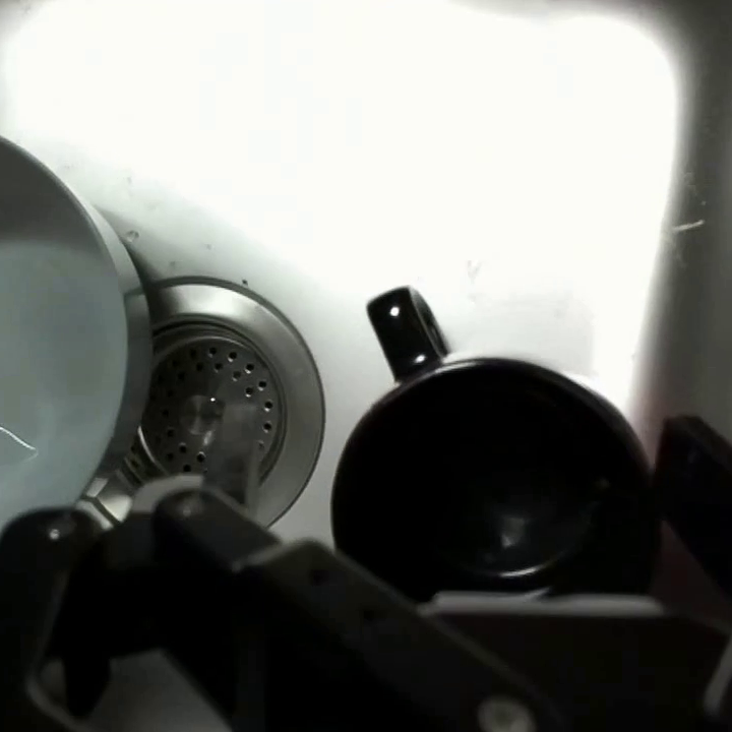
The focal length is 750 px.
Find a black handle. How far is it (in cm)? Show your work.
Location: (403, 321)
Opposite edges: (379, 343), (433, 319)
Size in the image = sqrt((433 - 379)^2 + (343 - 319)^2) = 59 px
True size: about 1.8 cm
Distance from the camera = focal length * true size / size in the image = 750 * 1.8 / 59 = 22.9 cm
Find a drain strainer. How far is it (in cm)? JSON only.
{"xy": [212, 372], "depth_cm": 33.1}
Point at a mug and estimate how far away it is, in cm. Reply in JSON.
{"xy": [493, 499], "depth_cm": 21.0}
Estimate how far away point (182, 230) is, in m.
0.333
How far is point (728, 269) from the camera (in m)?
0.288
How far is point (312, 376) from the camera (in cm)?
32.3
